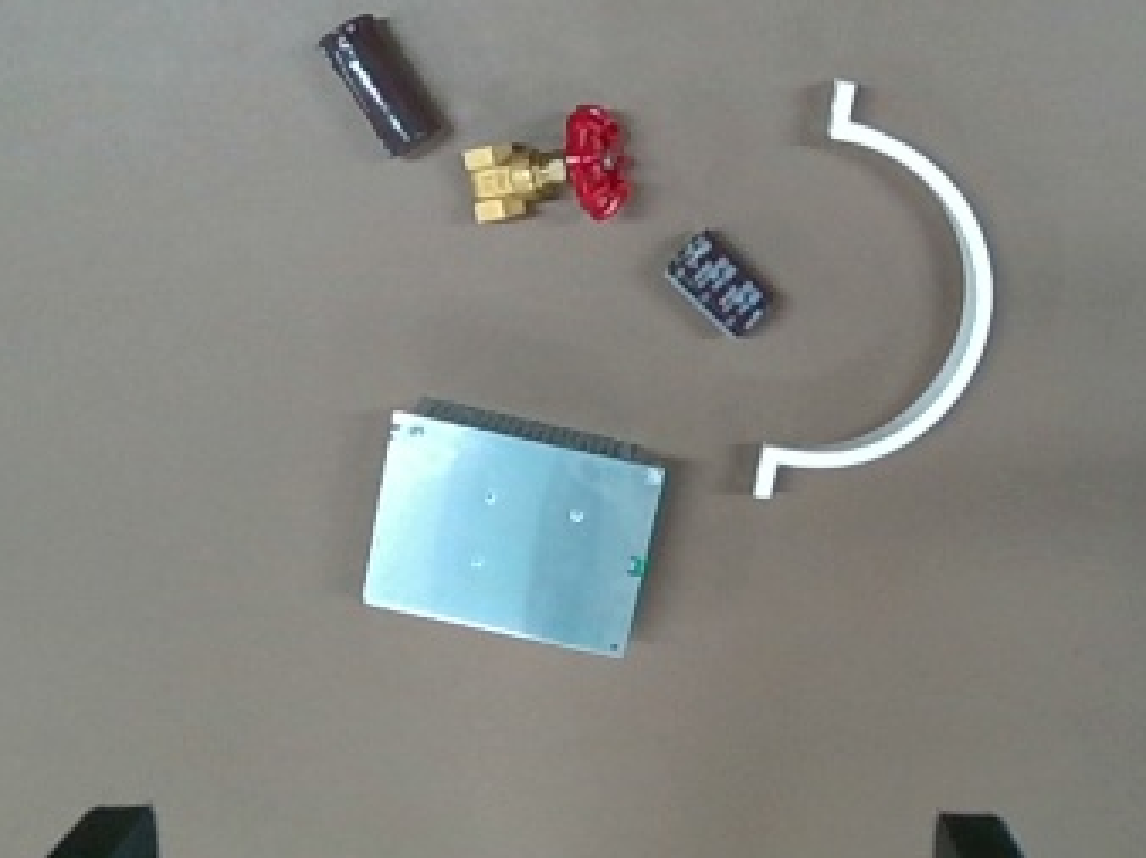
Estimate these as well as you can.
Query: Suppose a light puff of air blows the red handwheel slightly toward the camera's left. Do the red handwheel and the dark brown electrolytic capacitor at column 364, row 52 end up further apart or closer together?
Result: closer together
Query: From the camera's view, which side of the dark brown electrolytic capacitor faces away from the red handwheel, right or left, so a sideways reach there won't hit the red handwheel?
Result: left
